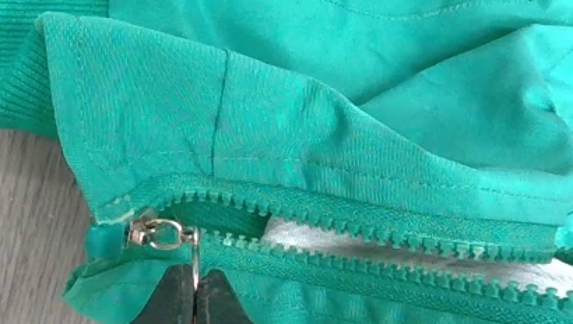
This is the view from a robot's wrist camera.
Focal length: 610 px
So is the point at (3, 9) further from the camera than 300 mm, would you say?
1. Yes 2. No
Answer:
2. No
So is the point at (454, 144) further from the camera than 80 mm, would you say?
1. Yes 2. No
Answer:
1. Yes
So is the point at (214, 286) further from the camera than 300 mm, would you say?
1. No 2. Yes
Answer:
1. No
So is the point at (125, 187) further from the camera than 81 mm, would you say?
1. Yes 2. No
Answer:
1. Yes
So is the point at (248, 212) further from the camera than 400 mm, would you say?
1. No 2. Yes
Answer:
1. No
So is the point at (189, 173) further from the camera than 83 mm, would you say?
1. No 2. Yes
Answer:
2. Yes
How far into the scene is the point at (405, 71), counting from the camera?
1. 340 mm 2. 209 mm 3. 129 mm 4. 79 mm
Answer:
2. 209 mm
How far apart are the point at (405, 71) and the point at (454, 144) in real space, point to point?
1. 42 mm 2. 12 mm 3. 22 mm
Answer:
1. 42 mm
